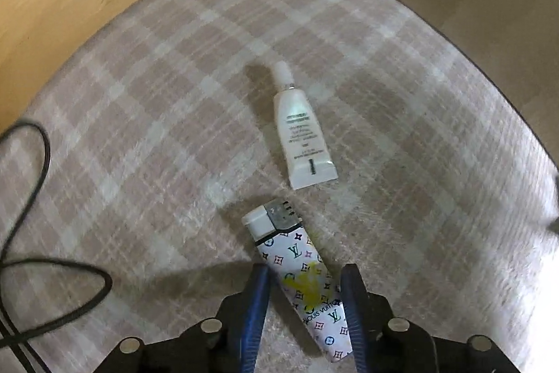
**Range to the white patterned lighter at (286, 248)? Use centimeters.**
The camera is 12.2 centimeters from the white patterned lighter at (286, 248).

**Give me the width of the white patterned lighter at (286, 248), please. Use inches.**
I'd estimate 0.9 inches.

